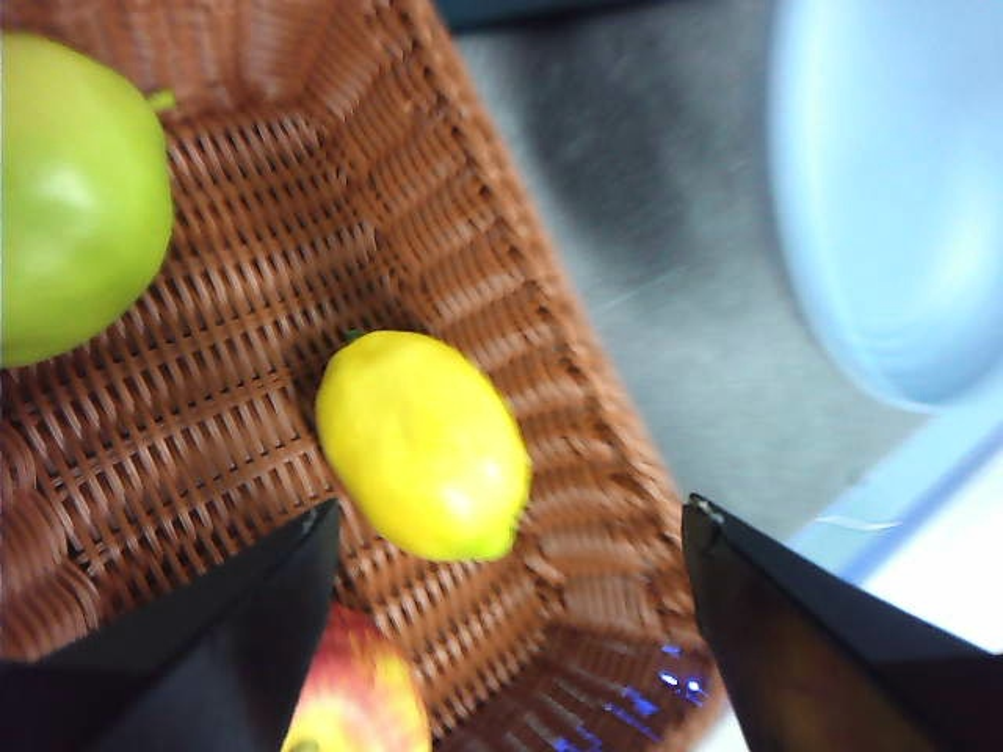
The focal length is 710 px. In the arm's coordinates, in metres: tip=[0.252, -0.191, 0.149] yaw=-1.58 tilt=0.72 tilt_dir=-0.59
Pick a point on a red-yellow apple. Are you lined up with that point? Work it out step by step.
Red-yellow apple: pixel (362, 690)
Spot straight below the gripper: (391, 528)
Offset right in the image ≈ -0.012 m
Offset up in the image ≈ -0.039 m
Image right, in the arm's axes = (cos(yaw), sin(yaw)) = (cos(-1.58), sin(-1.58)) = (-0.009, -1.000)
Image up, in the arm's axes = (-sin(yaw), cos(yaw)) = (1.000, -0.009)
Move = offset right * image right + offset up * image up = -0.012 * (-0.009, -1.000) + (-0.039) * (1.000, -0.009) = (-0.039, 0.012) m
Goal = tip + move = (0.252, -0.191) + (-0.039, 0.012) = (0.213, -0.179) m
Length of the move = sqrt((-0.039)^2 + 0.012^2) = 0.041 m
Lined up (within 0.02 m)? 0.041 >= 0.02, so no
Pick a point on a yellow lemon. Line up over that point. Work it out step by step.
Yellow lemon: pixel (425, 444)
Spot straight below the gripper: (391, 528)
Offset right in the image ≈ 0.006 m
Offset up in the image ≈ 0.023 m
Image right, in the arm's axes = (cos(yaw), sin(yaw)) = (cos(-1.58), sin(-1.58)) = (-0.009, -1.000)
Image up, in the arm's axes = (-sin(yaw), cos(yaw)) = (1.000, -0.009)
Move = offset right * image right + offset up * image up = 0.006 * (-0.009, -1.000) + 0.023 * (1.000, -0.009) = (0.023, -0.006) m
Goal = tip + move = (0.252, -0.191) + (0.023, -0.006) = (0.275, -0.197) m
Length of the move = sqrt(0.023^2 + (-0.006)^2) = 0.024 m
Lined up to begin with (within 0.02 m)? 0.024 >= 0.02, so no
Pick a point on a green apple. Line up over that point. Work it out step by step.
Green apple: pixel (71, 195)
Spot straight below the gripper: (391, 528)
Offset right in the image ≈ -0.086 m
Offset up in the image ≈ 0.075 m
Image right, in the arm's axes = (cos(yaw), sin(yaw)) = (cos(-1.58), sin(-1.58)) = (-0.009, -1.000)
Image up, in the arm's axes = (-sin(yaw), cos(yaw)) = (1.000, -0.009)
Move = offset right * image right + offset up * image up = -0.086 * (-0.009, -1.000) + 0.075 * (1.000, -0.009) = (0.076, 0.085) m
Goal = tip + move = (0.252, -0.191) + (0.076, 0.085) = (0.328, -0.106) m
Length of the move = sqrt(0.076^2 + 0.085^2) = 0.114 m
Lined up to begin with (within 0.02 m)? 0.114 >= 0.02, so no
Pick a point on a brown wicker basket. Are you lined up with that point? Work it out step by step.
Brown wicker basket: pixel (253, 235)
Spot straight below the gripper: (391, 528)
Offset right in the image ≈ -0.041 m
Offset up in the image ≈ 0.099 m
Image right, in the arm's axes = (cos(yaw), sin(yaw)) = (cos(-1.58), sin(-1.58)) = (-0.009, -1.000)
Image up, in the arm's axes = (-sin(yaw), cos(yaw)) = (1.000, -0.009)
Move = offset right * image right + offset up * image up = -0.041 * (-0.009, -1.000) + 0.099 * (1.000, -0.009) = (0.099, 0.040) m
Goal = tip + move = (0.252, -0.191) + (0.099, 0.040) = (0.351, -0.151) m
Length of the move = sqrt(0.099^2 + 0.040^2) = 0.107 m
Lined up (within 0.02 m)? 0.107 >= 0.02, so no
